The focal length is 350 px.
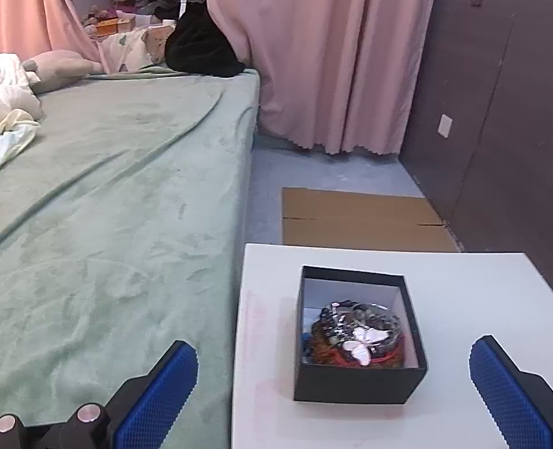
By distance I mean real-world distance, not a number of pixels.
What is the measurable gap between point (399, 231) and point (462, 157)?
0.406 meters

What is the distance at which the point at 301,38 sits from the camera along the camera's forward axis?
4.894 ft

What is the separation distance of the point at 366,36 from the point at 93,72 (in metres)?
1.355

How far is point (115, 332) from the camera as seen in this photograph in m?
0.319

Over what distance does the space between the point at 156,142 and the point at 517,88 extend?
1.083m

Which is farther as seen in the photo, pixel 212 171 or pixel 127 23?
pixel 127 23

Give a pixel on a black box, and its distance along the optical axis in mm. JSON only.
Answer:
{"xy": [360, 382], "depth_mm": 248}

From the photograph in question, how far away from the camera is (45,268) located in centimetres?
38.0

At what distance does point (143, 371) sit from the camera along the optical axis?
0.939ft

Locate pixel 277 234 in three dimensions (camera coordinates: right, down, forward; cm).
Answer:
(0.3, 3.6, 124.7)

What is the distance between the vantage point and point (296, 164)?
1758 mm

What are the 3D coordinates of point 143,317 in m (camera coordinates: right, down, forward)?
(-0.145, 0.096, 0.340)

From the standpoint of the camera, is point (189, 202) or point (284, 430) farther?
point (189, 202)

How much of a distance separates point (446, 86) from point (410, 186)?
1.794 ft

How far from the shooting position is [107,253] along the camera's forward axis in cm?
41.8

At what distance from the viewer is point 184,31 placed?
4.691 feet

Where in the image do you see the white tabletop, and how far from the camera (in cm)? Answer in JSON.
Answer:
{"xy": [475, 446], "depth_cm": 22.2}

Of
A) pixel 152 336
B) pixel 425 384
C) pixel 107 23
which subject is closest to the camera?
pixel 425 384

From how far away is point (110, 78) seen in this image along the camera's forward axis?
139.1 cm
